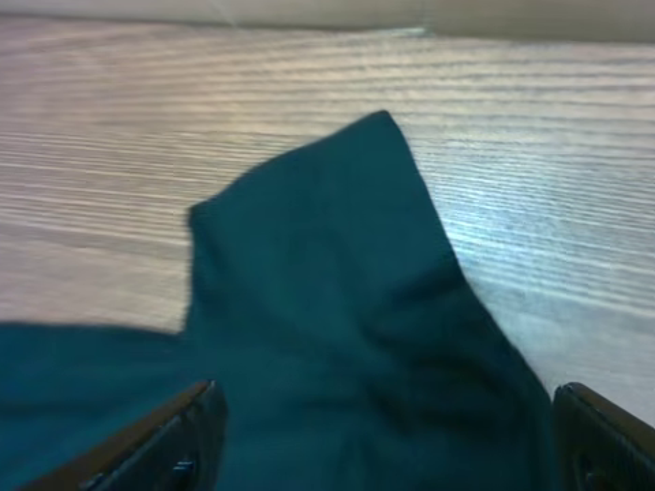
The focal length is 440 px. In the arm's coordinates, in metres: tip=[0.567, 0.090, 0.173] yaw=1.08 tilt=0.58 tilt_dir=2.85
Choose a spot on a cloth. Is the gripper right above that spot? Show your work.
Cloth: pixel (386, 396)
Spot straight below the gripper: (425, 343)
Error right in the picture ≈ -0.022 m
Error up in the picture ≈ -0.031 m
Picture right, in the arm's axes = (cos(yaw), sin(yaw)) = (cos(1.08), sin(1.08)) = (0.471, 0.882)
Picture up, in the arm's axes = (-sin(yaw), cos(yaw)) = (-0.882, 0.471)
Move = error right × picture right + error up × picture up = -0.022 × (0.471, 0.882) + (-0.031) × (-0.882, 0.471) = (0.017, -0.034) m
Goal = tip + move = (0.567, 0.090) + (0.017, -0.034) = (0.584, 0.056) m
Distance to move = √(0.017² + (-0.034)²) = 0.038 m
Lined up (within 0.02 m)? 0.038 ≥ 0.02, so no
